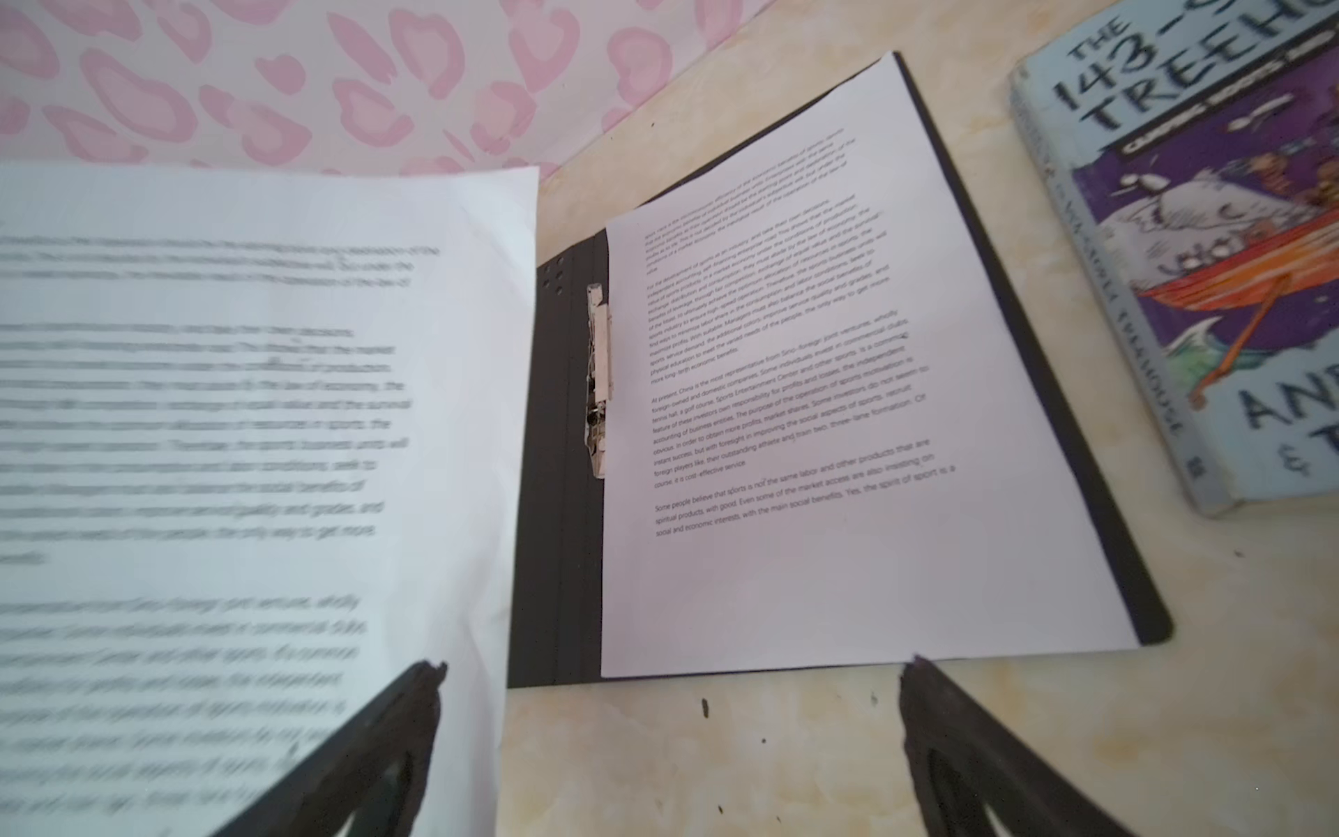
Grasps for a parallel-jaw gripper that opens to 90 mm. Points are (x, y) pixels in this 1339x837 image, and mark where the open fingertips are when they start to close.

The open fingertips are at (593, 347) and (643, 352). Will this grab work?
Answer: Yes

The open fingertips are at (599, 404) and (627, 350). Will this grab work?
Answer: No

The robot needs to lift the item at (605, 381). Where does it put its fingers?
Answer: [[584, 359], [651, 362]]

